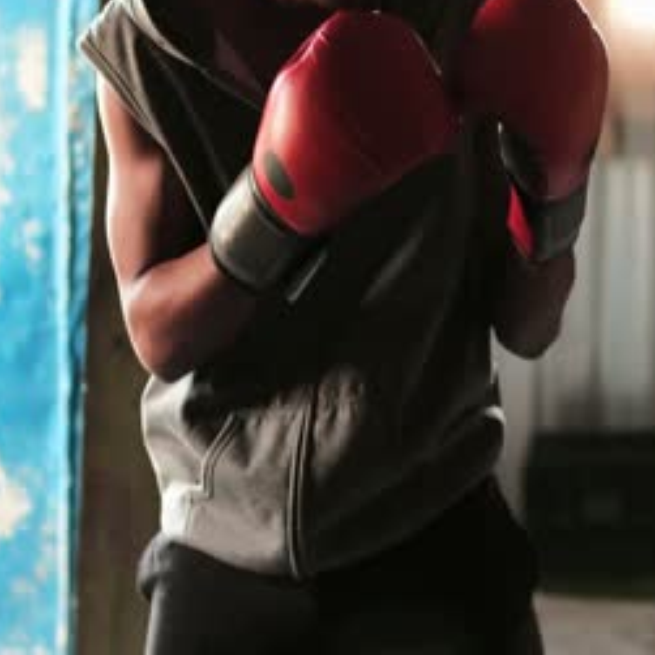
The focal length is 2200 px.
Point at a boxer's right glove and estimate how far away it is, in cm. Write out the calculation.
Pixel: (330, 144)
Edges: (230, 275), (413, 32)
Size in pixels = √((413 − 230)² + (275 − 32)²) = 304 px
Real size ≈ 26.8 cm
Depth = focal length × real size / size in pixels = 2200 × 26.8 / 304 = 193.9 cm
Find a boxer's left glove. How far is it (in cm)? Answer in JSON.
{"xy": [538, 105], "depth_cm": 201.4}
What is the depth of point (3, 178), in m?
2.285
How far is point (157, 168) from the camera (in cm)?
207.5
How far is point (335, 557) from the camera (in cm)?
210.9
